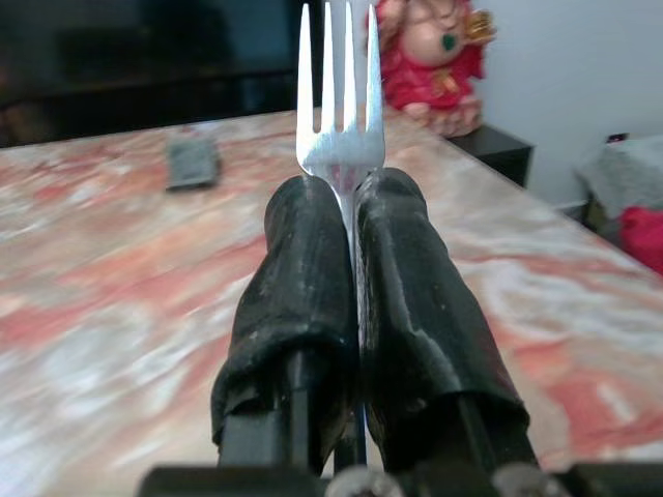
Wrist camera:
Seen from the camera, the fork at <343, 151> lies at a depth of 107 mm.
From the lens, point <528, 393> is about 236 mm away.
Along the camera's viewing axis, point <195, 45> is 950 mm out.
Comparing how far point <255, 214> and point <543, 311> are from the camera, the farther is point <255, 214>.
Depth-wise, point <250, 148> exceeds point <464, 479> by 585 mm.
